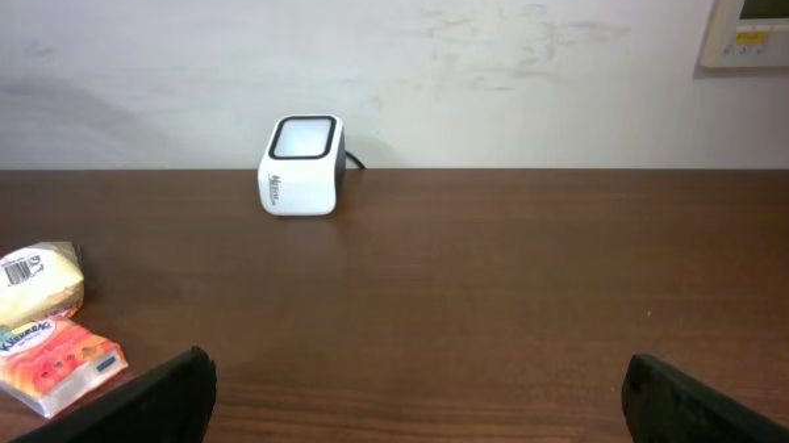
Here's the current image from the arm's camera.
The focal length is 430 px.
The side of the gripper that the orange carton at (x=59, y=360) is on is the left.
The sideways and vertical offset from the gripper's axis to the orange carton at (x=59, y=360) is 24.2cm to the left and 13.6cm down.
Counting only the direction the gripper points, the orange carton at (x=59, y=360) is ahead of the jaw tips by 14.6cm.
